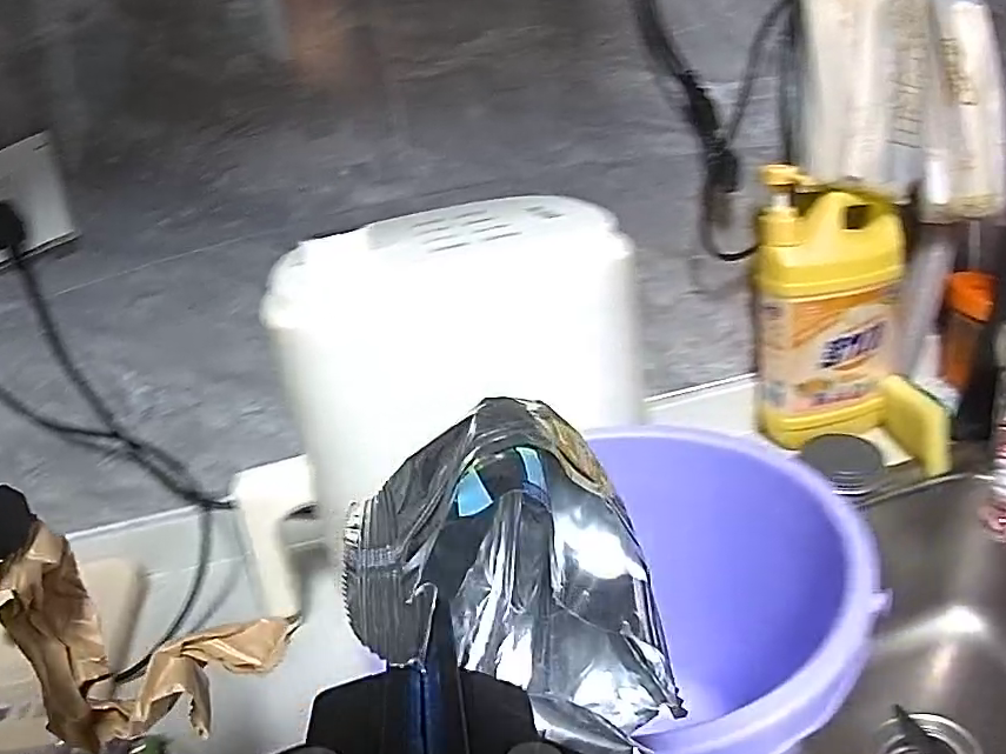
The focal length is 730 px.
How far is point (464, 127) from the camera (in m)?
0.516
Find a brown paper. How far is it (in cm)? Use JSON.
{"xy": [51, 631], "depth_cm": 20.0}
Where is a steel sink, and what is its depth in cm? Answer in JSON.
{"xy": [997, 662], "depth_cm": 46.5}
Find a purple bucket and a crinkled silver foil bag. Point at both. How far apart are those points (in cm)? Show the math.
Purple bucket: at (763, 569), depth: about 30.2 cm
Crinkled silver foil bag: at (505, 560), depth: about 12.4 cm
Gap across the image: about 15.2 cm
Depth gap = 30.2 - 12.4 = 17.8 cm
Distance = sqrt(gap across the image^2 + depth gap^2) = sqrt(15.2^2 + 17.8^2) = 23.4 cm
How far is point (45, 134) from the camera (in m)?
0.471
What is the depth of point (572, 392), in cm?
35.4
